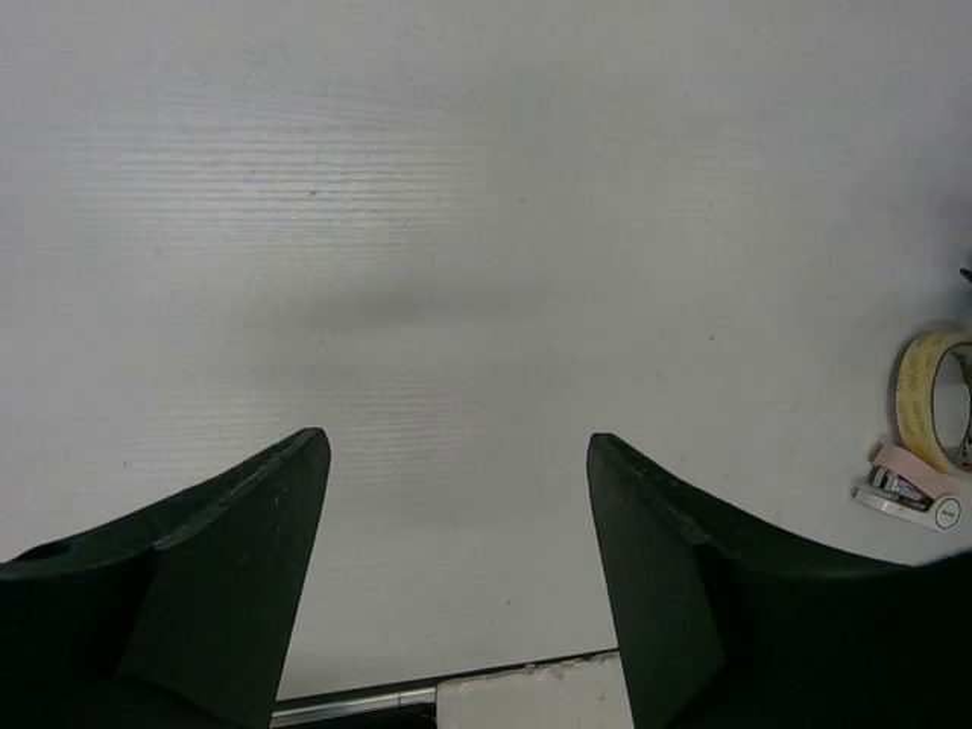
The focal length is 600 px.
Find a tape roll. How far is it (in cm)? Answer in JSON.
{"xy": [927, 353], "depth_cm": 36.0}
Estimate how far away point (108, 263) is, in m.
0.261
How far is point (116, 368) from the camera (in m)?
0.270
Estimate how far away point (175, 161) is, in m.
0.260
